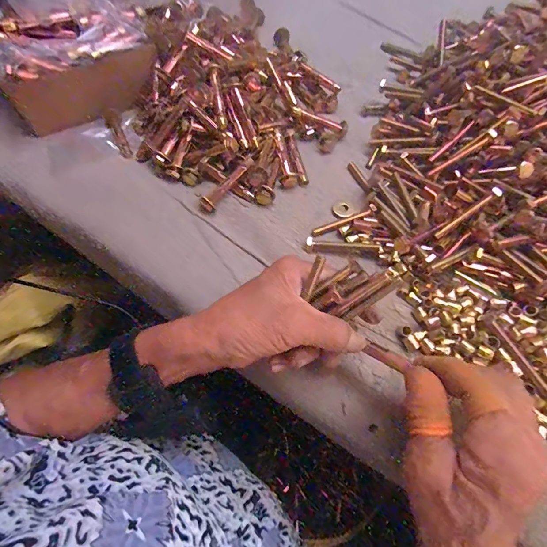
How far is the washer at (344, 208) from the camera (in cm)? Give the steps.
Edge pixels: (331, 210), (354, 210)
Physical span ≈ 2.3 cm
Span in pixels = 354 − 331 = 23 px
Focal length ≈ 350 px
Distance from the camera = focal length × physical span / span in pixels = 350 × 2.3 / 23 = 35.0 cm
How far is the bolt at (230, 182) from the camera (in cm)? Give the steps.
Edge pixels: (247, 156), (202, 211)
Physical span ≈ 6.7 cm
Span in pixels = √((247 − 202)² + (211 − 156)²) = 71 px
Distance from the camera = focal length × physical span / span in pixels = 350 × 6.7 / 71 = 33.0 cm
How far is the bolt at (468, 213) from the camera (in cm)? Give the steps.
Edge pixels: (434, 236), (500, 189)
Physical span ≈ 6.8 cm
Span in pixels = √((500 − 434)² + (236 − 189)²) = 81 px
Distance from the camera = focal length × physical span / span in pixels = 350 × 6.8 / 81 = 29.4 cm
